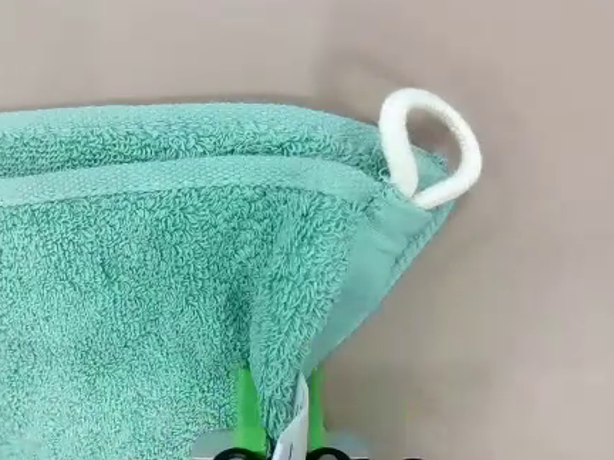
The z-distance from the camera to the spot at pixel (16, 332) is 147 mm.
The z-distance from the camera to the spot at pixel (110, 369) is 152 mm.
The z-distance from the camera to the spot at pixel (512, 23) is 119 mm.
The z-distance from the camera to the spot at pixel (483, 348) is 151 mm.
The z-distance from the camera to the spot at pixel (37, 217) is 133 mm.
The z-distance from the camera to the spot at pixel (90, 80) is 125 mm.
